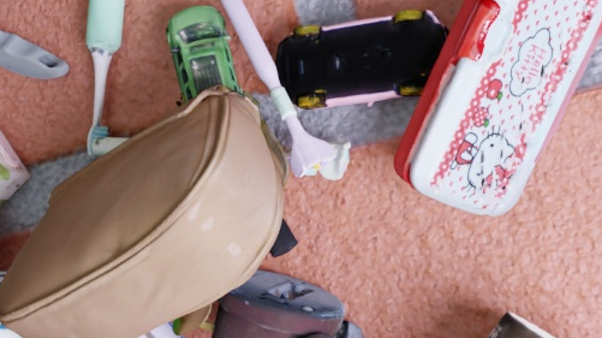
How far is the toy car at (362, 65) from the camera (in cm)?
70.5
